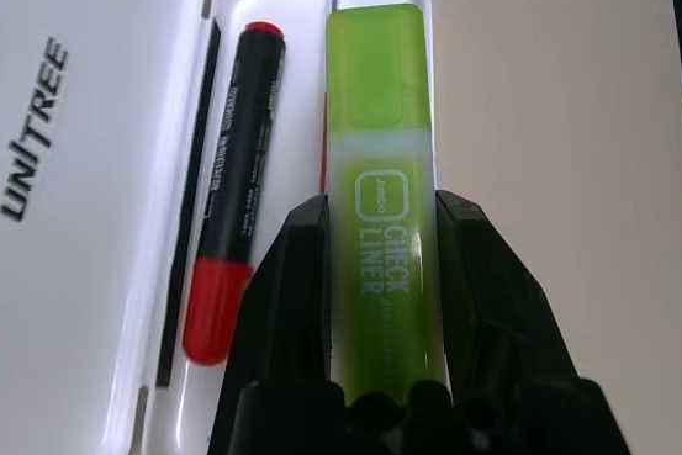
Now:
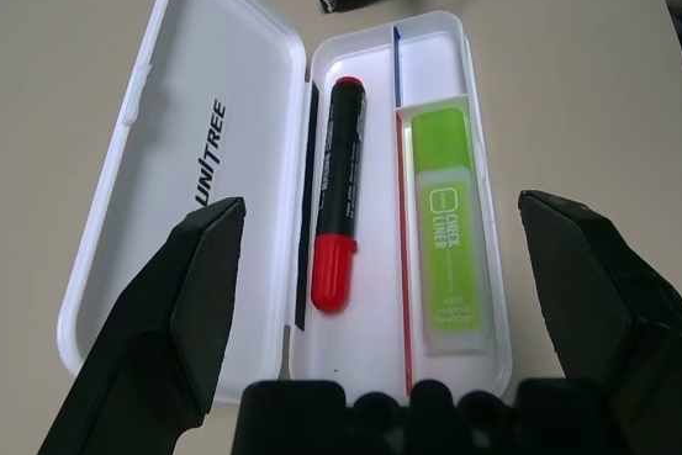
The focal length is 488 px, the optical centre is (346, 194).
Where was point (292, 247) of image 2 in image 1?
[162, 269]
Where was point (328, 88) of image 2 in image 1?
[235, 32]
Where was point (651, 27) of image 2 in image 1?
[652, 32]
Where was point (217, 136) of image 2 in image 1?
[50, 101]
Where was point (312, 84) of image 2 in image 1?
[212, 22]
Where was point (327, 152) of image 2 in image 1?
[224, 133]
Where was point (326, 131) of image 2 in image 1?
[225, 100]
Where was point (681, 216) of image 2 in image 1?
[653, 291]
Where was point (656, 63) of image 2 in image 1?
[651, 82]
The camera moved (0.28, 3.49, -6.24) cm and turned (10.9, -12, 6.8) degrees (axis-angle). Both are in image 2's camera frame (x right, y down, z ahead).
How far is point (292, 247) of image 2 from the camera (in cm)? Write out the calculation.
In image 1: (162, 269)
Lens distortion: small
Corrected for the turn = (162, 269) rotated by (-10.9, 12, -6.8) degrees = (281, 377)
Disparity in y = 377 − 247 = 130 px
Pixels from centre = 377 − 194 = 183 px
Depth = (focal length × move down − pixels from centre × move ahead) / disparity = (488 × 3.49 − 183 × (-6.24)) / 130 = (1703.12 − (-1141.92)) / 130 = 2845.04 / 130 = 21.9 cm
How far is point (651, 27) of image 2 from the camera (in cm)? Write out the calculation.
In image 1: (652, 32)
Lens distortion: small
Corrected for the turn = (652, 32) rotated by (-10.9, 12, -6.8) degrees = (775, 68)
Disparity in x = 775 − 651 = 124 px
Pixels from centre = 775 − 346 = 429 px
Depth = (focal length × move right − pixels from centre × move ahead) / disparity = (488 × 0.28 − 429 × (-6.24)) / 124 = (136.64 − (-2676.96)) / 124 = 2813.6 / 124 = 22.7 cm
